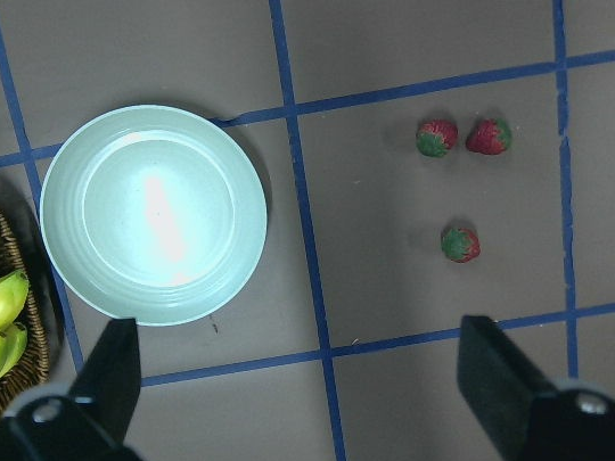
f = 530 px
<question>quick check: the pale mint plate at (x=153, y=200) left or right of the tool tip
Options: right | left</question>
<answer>left</answer>
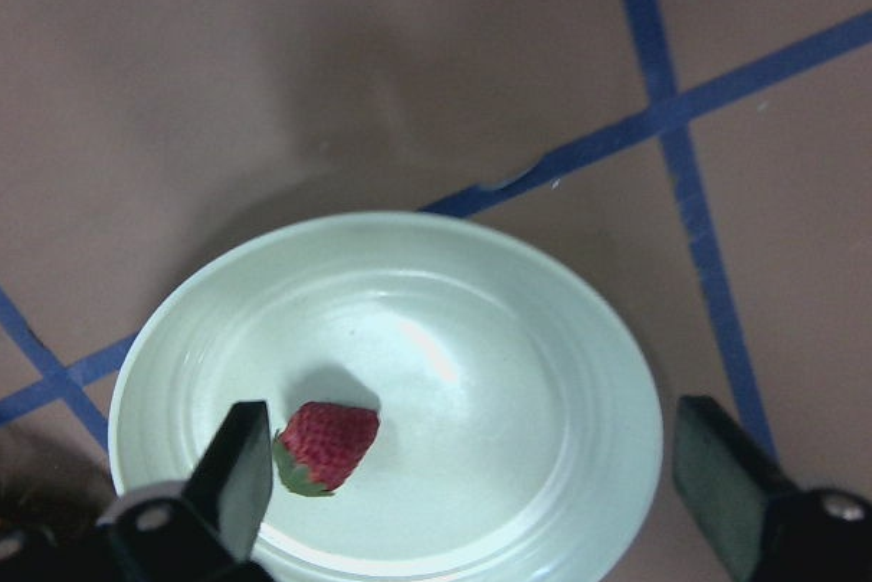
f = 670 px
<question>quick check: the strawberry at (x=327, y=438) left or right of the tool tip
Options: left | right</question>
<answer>left</answer>
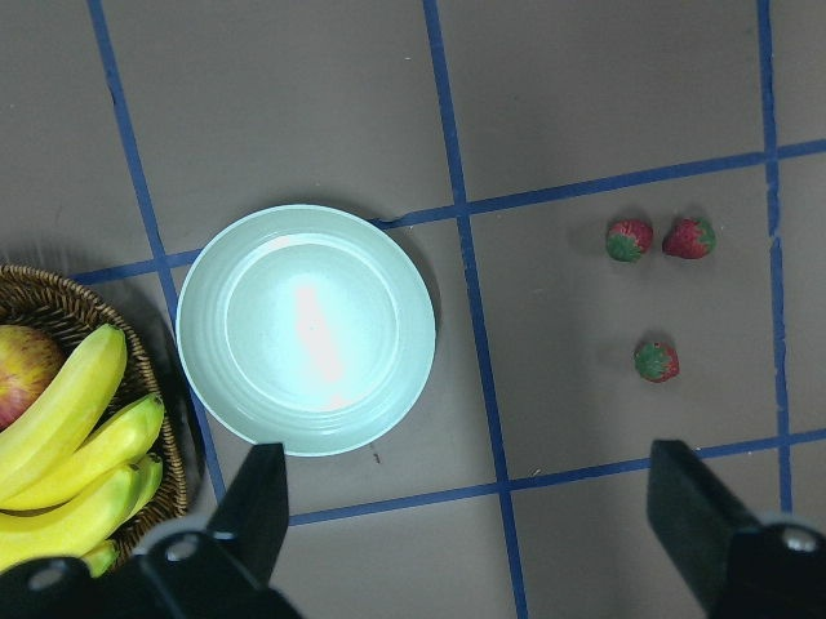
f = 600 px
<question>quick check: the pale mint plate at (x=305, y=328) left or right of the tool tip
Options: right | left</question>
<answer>left</answer>
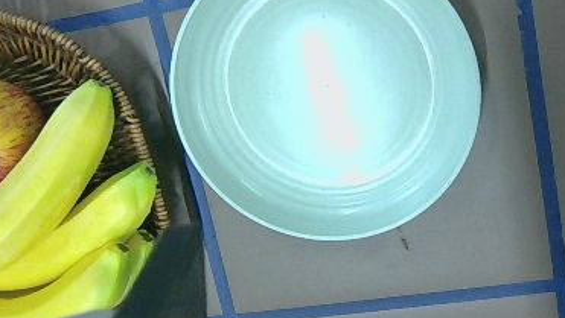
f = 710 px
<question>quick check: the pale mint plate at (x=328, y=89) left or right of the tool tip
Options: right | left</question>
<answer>left</answer>
